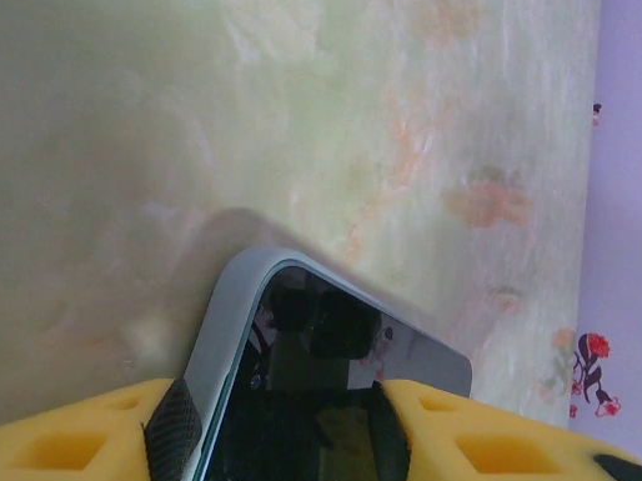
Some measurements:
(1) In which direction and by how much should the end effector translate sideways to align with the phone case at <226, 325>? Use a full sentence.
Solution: Compared with the fingertips, the phone case at <226, 325> sits off to the side by 11 mm left.
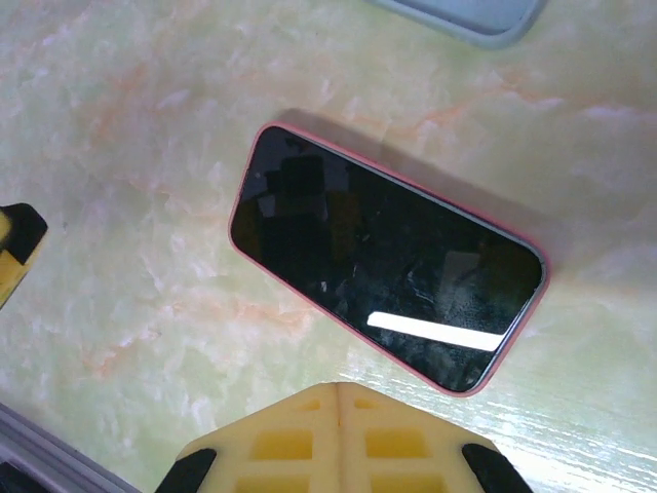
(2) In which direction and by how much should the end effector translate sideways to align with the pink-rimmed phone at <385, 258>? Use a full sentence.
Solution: Compared with the fingertips, the pink-rimmed phone at <385, 258> sits off to the side by 23 mm right.
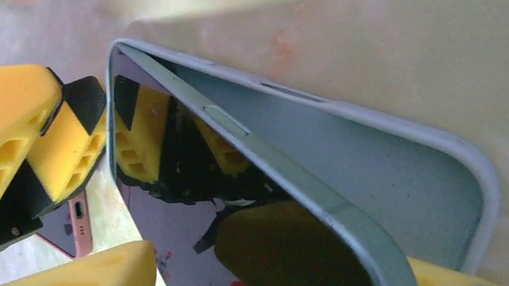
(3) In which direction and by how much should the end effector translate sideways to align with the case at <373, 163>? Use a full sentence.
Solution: Compared with the fingertips, the case at <373, 163> sits off to the side by 35 mm right.
